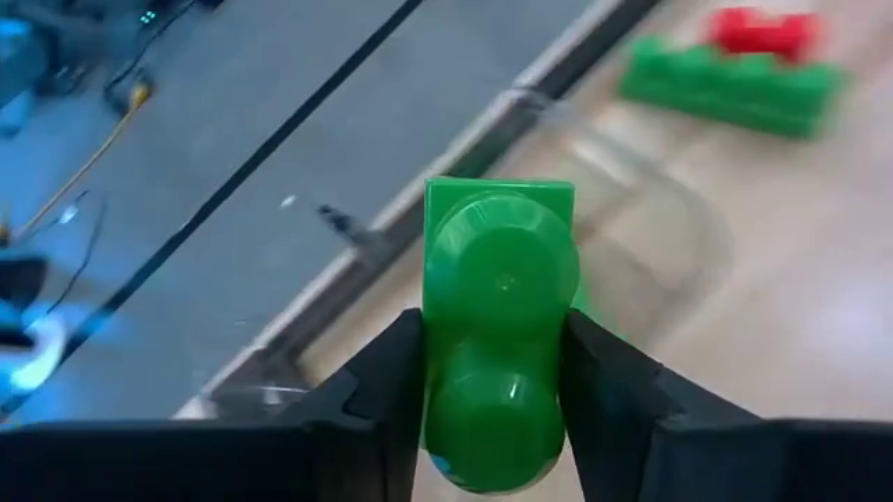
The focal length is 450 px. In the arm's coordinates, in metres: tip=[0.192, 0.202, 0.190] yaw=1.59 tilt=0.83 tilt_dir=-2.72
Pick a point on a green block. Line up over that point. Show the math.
Green block: at (498, 335)
Spot straight below the gripper: (491, 333)
Offset right in the picture ≈ 0.008 m
Offset up in the picture ≈ -0.006 m
Picture right, in the arm's axes = (cos(yaw), sin(yaw)) = (cos(1.59), sin(1.59)) = (-0.019, 1.000)
Picture up, in the arm's axes = (-sin(yaw), cos(yaw)) = (-1.000, -0.019)
Move = offset right × picture right + offset up × picture up = 0.008 × (-0.019, 1.000) + (-0.006) × (-1.000, -0.019) = (0.006, 0.008) m
Target = tip + move = (0.192, 0.202) + (0.006, 0.008) = (0.198, 0.210) m
Distance to move = √(0.006² + 0.008²) = 0.010 m
Lined up before the move (within 0.02 m)? 0.010 < 0.02, so yes
